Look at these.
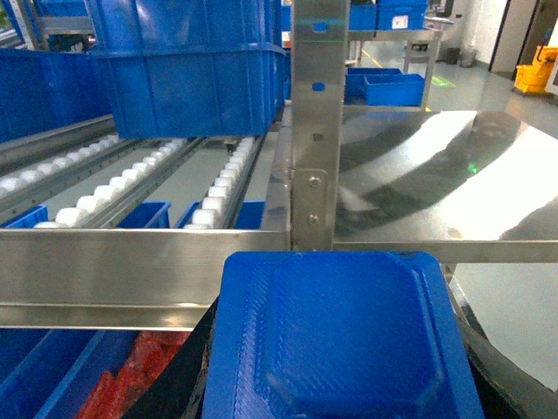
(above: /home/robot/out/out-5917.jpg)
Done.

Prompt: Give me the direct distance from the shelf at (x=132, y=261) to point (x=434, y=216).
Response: 16.7 inches

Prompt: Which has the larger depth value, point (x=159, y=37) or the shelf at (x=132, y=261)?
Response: point (x=159, y=37)

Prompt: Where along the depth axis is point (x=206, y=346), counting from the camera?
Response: 2.7 inches

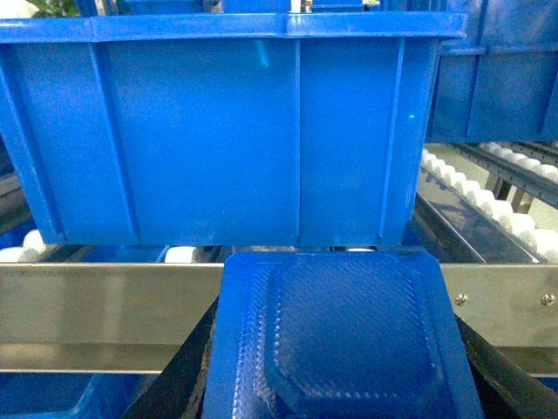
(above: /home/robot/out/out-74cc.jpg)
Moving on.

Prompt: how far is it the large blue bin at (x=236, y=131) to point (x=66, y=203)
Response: 6.0 inches

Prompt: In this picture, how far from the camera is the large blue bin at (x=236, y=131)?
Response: 9.7 inches

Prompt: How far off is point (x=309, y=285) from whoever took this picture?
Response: 2.8 inches

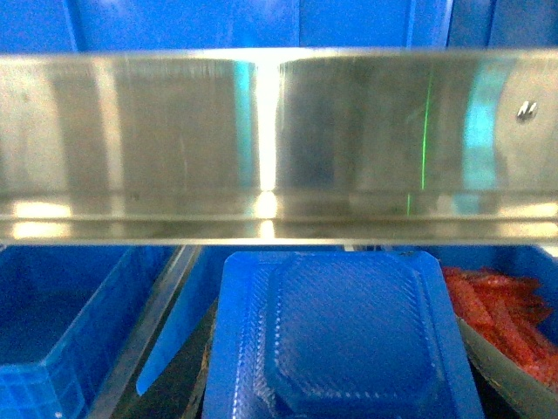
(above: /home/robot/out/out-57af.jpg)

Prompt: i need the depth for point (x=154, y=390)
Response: 2.5 inches

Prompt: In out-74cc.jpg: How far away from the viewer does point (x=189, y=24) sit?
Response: 8.2 inches

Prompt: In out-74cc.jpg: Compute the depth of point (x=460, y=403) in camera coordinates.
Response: 2.3 inches

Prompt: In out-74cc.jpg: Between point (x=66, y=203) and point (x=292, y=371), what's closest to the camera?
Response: point (x=292, y=371)

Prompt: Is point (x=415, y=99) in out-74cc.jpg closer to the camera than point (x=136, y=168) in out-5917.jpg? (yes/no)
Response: yes

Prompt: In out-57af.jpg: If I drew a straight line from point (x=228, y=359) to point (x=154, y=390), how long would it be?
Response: 0.6 inches

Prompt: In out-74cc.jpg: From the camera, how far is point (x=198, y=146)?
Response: 10.0 inches

